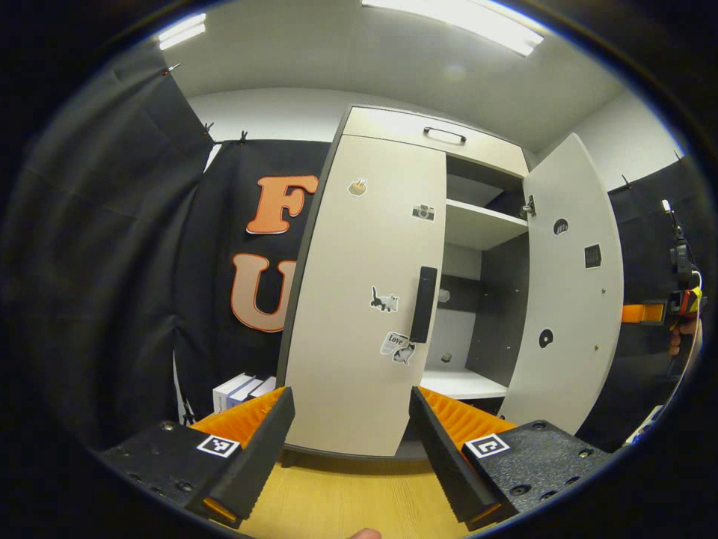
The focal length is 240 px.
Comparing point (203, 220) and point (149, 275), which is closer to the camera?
point (149, 275)

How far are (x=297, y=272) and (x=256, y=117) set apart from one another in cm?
167.8

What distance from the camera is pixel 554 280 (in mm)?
360

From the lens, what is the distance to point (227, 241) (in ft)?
2.848

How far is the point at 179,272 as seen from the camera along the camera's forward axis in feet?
2.384

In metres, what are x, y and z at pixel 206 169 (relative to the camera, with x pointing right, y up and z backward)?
(-0.680, 0.512, -0.823)

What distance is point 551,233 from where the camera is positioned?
1.244 ft

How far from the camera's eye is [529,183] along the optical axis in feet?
1.493

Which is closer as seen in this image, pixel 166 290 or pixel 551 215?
pixel 551 215

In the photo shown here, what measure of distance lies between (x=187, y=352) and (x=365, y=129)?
3.475 feet

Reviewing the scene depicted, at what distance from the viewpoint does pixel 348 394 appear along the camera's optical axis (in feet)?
1.239

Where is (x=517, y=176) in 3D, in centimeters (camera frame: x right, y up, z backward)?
(41.6, 27.8, -48.0)

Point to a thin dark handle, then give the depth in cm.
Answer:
(444,135), 49.4 cm

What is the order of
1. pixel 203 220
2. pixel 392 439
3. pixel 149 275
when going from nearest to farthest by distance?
1. pixel 392 439
2. pixel 149 275
3. pixel 203 220

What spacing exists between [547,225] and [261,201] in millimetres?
978

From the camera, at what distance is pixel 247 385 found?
1.487ft

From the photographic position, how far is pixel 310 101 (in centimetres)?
137.6

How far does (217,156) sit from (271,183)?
0.344 metres

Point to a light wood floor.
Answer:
[341, 494]
